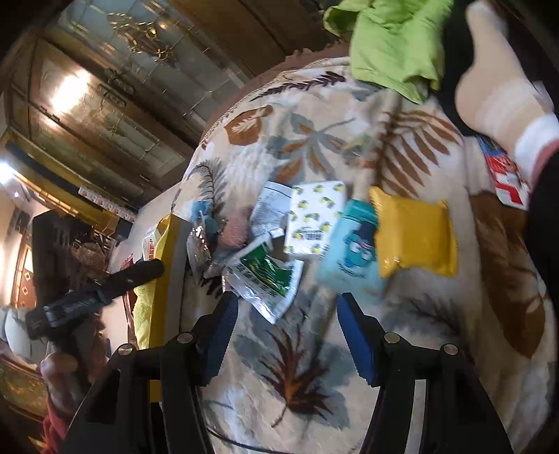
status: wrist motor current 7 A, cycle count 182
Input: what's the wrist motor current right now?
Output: it's 7 A
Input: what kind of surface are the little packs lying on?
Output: they're lying on a pale fabric with a leaf print.
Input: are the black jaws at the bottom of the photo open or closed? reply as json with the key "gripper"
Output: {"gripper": "open"}
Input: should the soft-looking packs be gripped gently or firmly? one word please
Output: gently
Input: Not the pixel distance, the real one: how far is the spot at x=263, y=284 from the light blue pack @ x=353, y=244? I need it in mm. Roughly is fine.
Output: About 98 mm.
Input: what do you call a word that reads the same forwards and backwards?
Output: a word like that is called a palindrome.
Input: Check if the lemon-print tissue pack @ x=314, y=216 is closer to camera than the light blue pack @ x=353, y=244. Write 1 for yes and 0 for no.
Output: 0
